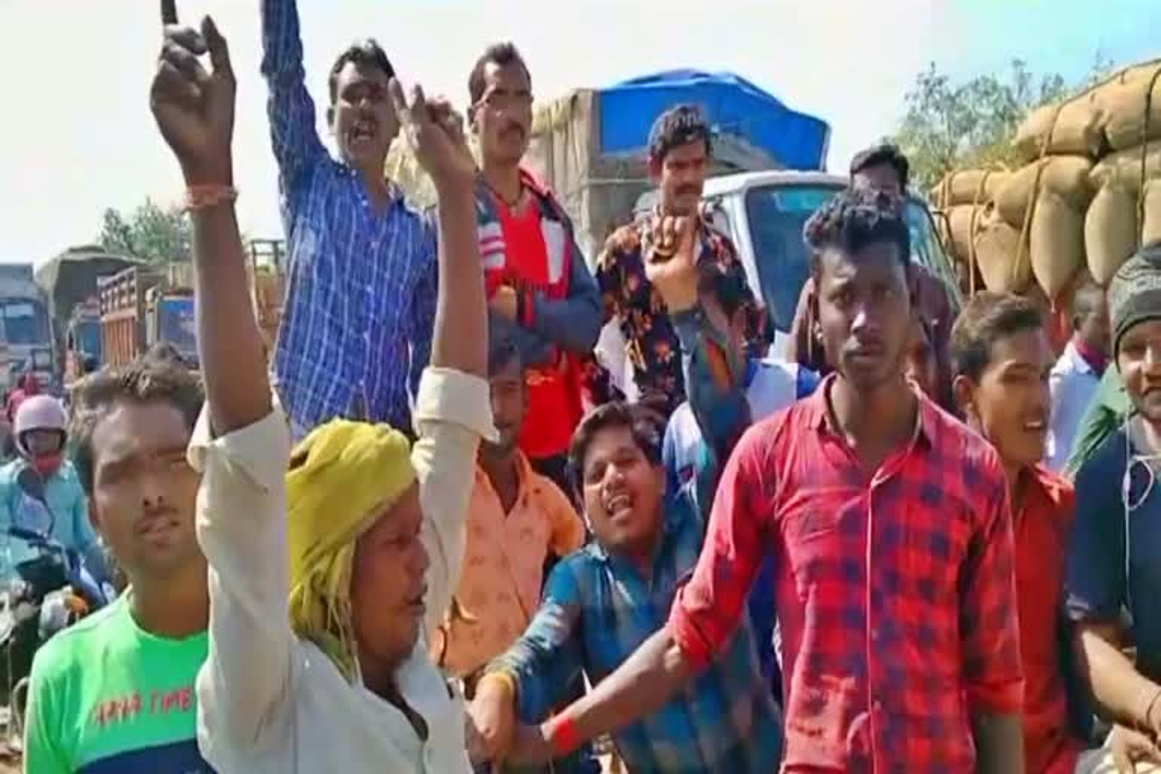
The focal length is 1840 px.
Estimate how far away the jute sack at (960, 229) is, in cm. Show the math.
Edges: (964, 204), (963, 261)
Real span ≈ 33.0 cm
Apparent span = √((964 − 963)² + (261 − 204)²) = 57 px
Distance from the camera = focal length × real span ÷ apparent span = 1840 × 33.0 ÷ 57 = 1065.3 cm
